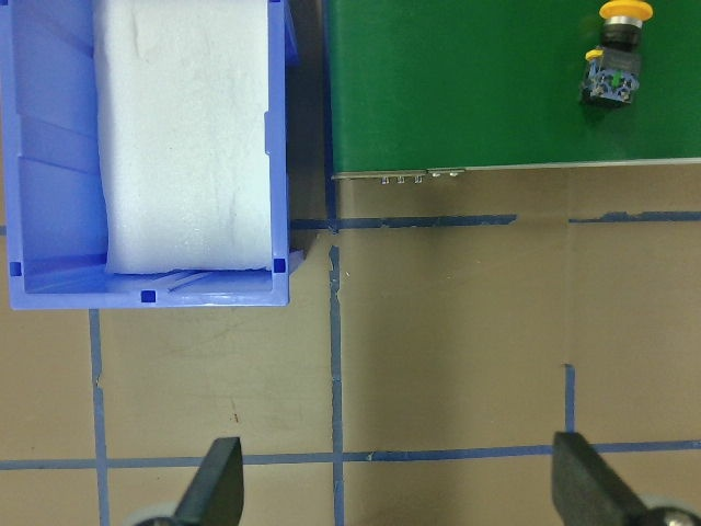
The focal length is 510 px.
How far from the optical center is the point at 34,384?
0.506 meters

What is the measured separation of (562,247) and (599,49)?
186 millimetres

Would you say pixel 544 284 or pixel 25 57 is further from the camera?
pixel 544 284

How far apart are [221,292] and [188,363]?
0.176m

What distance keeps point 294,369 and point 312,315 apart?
0.059 meters

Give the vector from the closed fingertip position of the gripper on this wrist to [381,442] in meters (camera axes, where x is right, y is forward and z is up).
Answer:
(0.015, 0.358, -0.126)

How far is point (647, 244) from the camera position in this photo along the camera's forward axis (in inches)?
20.07

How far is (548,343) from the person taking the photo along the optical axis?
20.28 inches

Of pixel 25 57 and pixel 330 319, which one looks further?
pixel 330 319

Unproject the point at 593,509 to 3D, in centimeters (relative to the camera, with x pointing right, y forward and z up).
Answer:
(5.6, 12.0, -5.9)

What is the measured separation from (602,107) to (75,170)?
449 mm

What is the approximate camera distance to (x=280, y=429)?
1.691 ft

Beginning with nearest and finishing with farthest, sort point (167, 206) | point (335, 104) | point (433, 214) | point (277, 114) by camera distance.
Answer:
point (277, 114) → point (335, 104) → point (167, 206) → point (433, 214)

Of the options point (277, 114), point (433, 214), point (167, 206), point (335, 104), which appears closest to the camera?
point (277, 114)

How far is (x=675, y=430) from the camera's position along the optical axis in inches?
20.72

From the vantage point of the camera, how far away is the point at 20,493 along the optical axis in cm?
51.4

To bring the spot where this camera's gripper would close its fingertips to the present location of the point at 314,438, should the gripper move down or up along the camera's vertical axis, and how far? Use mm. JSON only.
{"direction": "down", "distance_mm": 122}

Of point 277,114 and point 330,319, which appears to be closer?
point 277,114

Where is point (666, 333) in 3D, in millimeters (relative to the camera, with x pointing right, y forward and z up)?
(319, 518, -73)

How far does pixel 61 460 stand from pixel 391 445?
33.6 centimetres

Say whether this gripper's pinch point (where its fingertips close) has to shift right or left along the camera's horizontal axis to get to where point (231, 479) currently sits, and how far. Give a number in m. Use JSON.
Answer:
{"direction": "left", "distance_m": 0.045}

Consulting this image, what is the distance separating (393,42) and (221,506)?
0.389 meters

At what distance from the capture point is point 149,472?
516mm

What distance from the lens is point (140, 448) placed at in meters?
0.514

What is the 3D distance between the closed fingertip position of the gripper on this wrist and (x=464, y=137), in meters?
0.324

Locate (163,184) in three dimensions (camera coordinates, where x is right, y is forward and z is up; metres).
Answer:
(-0.174, 0.460, 0.070)

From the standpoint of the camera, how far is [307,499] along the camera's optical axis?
52.2 centimetres
